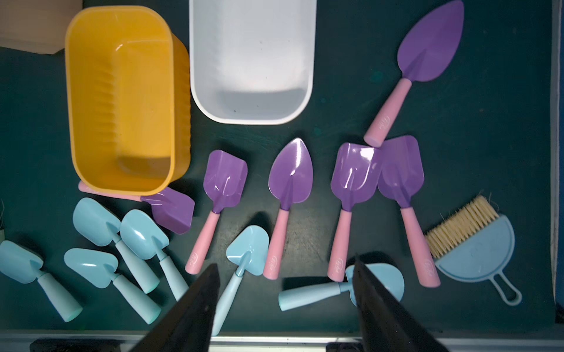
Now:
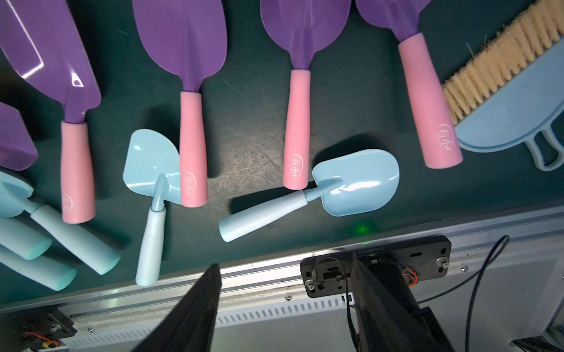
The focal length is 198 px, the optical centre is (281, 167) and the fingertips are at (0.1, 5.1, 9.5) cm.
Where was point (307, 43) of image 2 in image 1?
[351, 198]
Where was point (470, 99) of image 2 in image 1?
[446, 244]
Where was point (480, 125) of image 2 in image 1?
[455, 262]
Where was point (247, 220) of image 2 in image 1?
[298, 296]
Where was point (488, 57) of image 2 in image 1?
[452, 223]
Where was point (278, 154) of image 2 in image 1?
[325, 253]
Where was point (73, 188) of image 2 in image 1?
[200, 250]
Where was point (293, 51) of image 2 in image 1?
[343, 201]
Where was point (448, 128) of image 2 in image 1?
[429, 262]
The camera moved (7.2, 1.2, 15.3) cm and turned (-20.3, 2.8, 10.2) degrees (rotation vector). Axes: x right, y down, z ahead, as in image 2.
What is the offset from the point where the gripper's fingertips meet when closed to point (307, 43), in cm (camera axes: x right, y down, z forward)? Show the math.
Match in image 1: (351, 198)
Lens distortion: small, but non-square pixels can throw off triangulation
Depth by eye ≈ 16.7 cm
Right of the camera ≈ 2.1 cm
Down from the camera ≈ -9.7 cm
Offset = (right, down, depth) - fingertips = (2.1, -9.7, 16.7) - (0.1, 5.1, 9.5) = (2.0, -14.8, 7.2) cm
Between the fingers? no
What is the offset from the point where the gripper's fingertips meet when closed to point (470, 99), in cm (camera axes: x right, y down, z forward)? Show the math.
Match in image 1: (446, 244)
Lens distortion: small, but non-square pixels can throw off triangulation
Depth by eye ≈ 18.7 cm
Right of the camera ≈ 17.9 cm
Down from the camera ≈ -5.9 cm
Offset = (right, down, depth) - fingertips = (17.9, -5.9, 18.7) - (0.1, 5.1, 9.5) = (17.8, -11.0, 9.2) cm
Between the fingers? no
